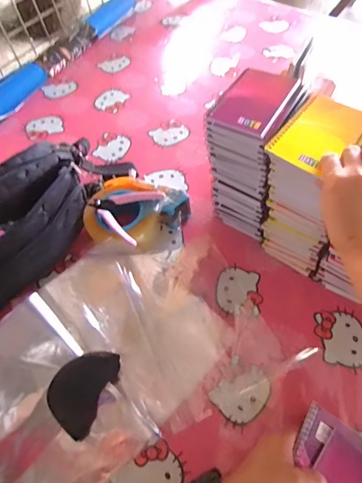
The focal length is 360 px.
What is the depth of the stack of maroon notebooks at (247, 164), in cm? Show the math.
Edge pixels: (268, 72), (222, 222)
Physical size ~ 25.1 cm
Size in pixels = sqrt((268 - 222)**2 + (222 - 72)**2) = 157 px
Distance from the camera = focal length * physical size / size in pixels = 360 * 25.1 / 157 = 57.6 cm
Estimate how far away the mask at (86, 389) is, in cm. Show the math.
Edge pixels: (118, 354), (72, 438)
Physical size ~ 12.7 cm
Size in pixels = sqrt((118 - 72)**2 + (438 - 354)**2) = 96 px
Distance from the camera = focal length * physical size / size in pixels = 360 * 12.7 / 96 = 47.6 cm
